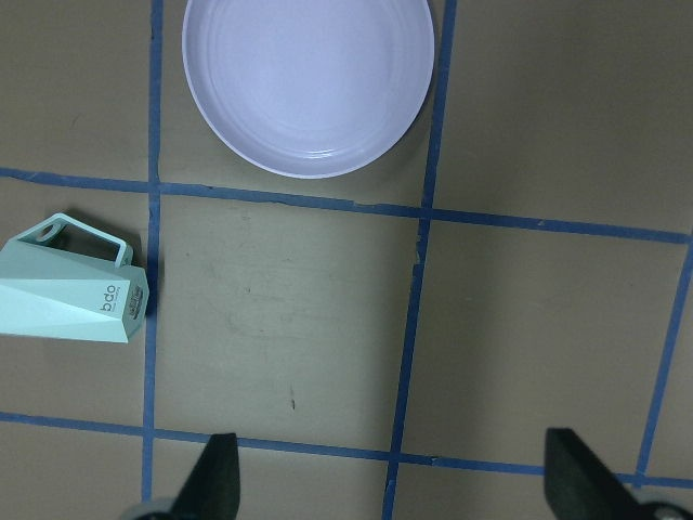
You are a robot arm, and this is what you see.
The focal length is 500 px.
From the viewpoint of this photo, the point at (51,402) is 19.2 inches away.
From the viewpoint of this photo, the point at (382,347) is 18.5 inches away.
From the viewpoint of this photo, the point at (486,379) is 18.7 inches away.
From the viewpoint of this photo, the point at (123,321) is 16.1 inches away.
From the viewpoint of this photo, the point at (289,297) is 18.2 inches away.
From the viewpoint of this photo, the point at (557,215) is 17.4 inches away.
